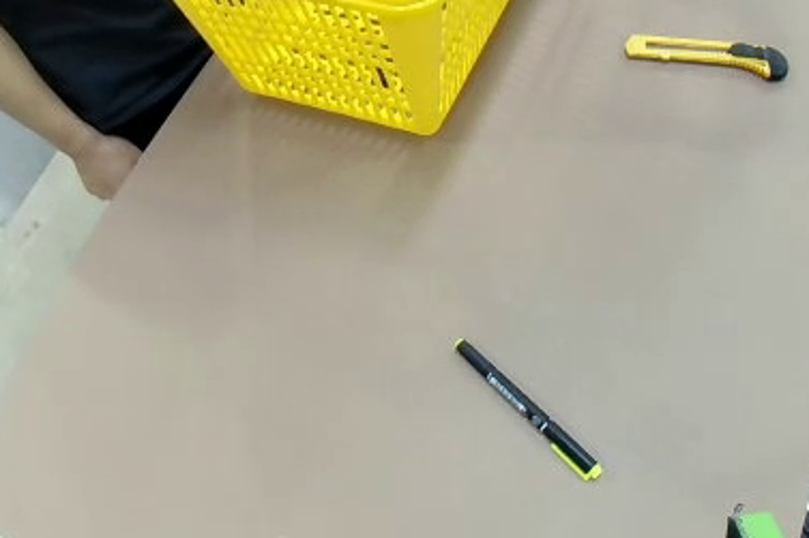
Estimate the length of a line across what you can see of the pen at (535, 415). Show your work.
True span ≈ 13.2 cm
Endpoints: (459, 340), (596, 476)
Span in pixels = √((596 - 459)² + (476 - 340)²) = 193 px
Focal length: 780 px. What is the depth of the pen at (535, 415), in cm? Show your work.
Depth = focal length × true span / span in pixels = 780 × 13.2 / 193 = 53.3 cm
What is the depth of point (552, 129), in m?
0.617
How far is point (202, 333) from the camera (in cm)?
56.4
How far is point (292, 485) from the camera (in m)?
0.509
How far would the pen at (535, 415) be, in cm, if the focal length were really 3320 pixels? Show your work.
Depth = focal length × true span / span in pixels = 3320 × 13.2 / 193 = 227.1 cm
